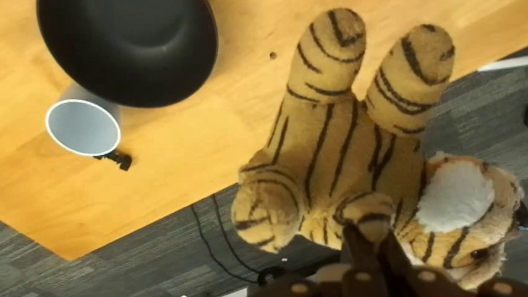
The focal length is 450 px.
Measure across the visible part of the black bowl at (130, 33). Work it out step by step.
Real span ≈ 16.8 cm
Opposite edges: (47, 45), (217, 45)
Span in the image = 217 - 47 = 170 px
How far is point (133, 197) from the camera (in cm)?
71.2
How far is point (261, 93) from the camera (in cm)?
58.4
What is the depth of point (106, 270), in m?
2.096
